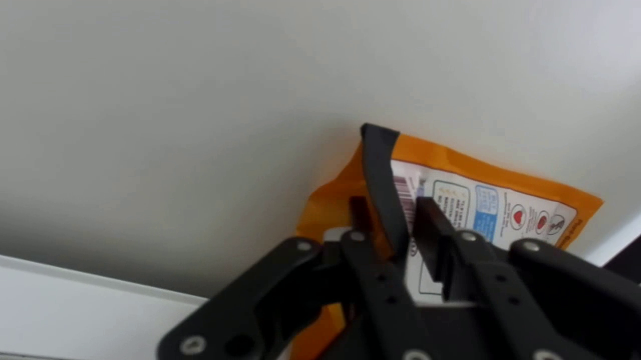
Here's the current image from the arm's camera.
**Please compare the black strip at pixel x=383, y=185 and the sachet at pixel x=501, y=215 and say which is nearer to the camera.**
the black strip

**Less than 20 cm from the camera: is that where pixel x=244, y=87 is? Reply YES or NO.**
YES

**Please tell me the depth of pixel x=346, y=222 as seen from the camera. Roughly is fine.**
17 cm

**How far do you reckon pixel x=329, y=248 is from pixel x=346, y=222? Roughly is fine.**
4 cm

**Along the viewing direction, how far away is pixel x=329, y=248? Roughly is fine.**
13 cm

**Would pixel x=126, y=84 be farther from the viewpoint than pixel x=420, y=281? Reply YES or NO.**
NO

**Let me know the depth of pixel x=125, y=181. Roughly is fine.**
16 cm

